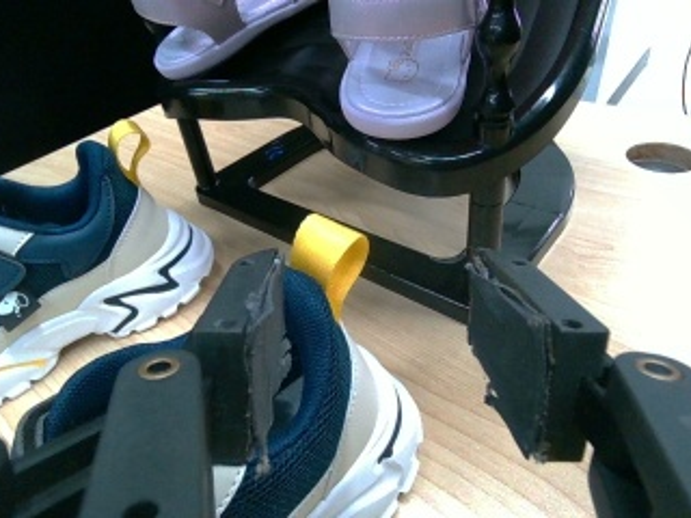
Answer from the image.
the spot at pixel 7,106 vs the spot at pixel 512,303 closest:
The spot at pixel 512,303
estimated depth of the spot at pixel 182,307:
11.8 in
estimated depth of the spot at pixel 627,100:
72.5 in
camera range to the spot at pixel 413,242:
12.7 in
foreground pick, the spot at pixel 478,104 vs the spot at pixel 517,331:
The spot at pixel 517,331
